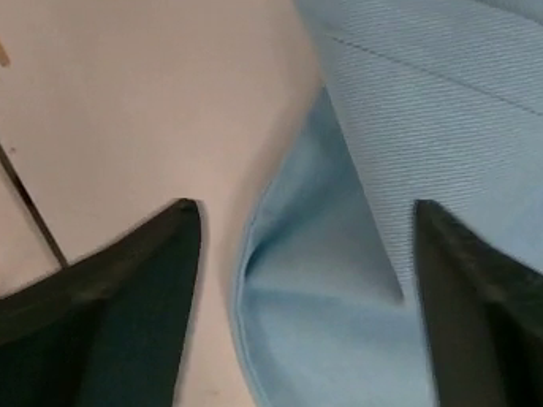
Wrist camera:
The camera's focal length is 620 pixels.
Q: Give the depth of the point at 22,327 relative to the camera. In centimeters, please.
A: Roughly 7.7 cm from the viewpoint.
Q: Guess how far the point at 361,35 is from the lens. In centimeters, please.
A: 23.6 cm.
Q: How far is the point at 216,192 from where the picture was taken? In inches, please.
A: 12.1 in, roughly.
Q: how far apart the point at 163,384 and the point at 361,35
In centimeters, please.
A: 16.1 cm
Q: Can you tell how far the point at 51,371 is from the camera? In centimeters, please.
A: Its depth is about 7.5 cm.
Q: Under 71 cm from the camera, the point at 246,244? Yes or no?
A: yes
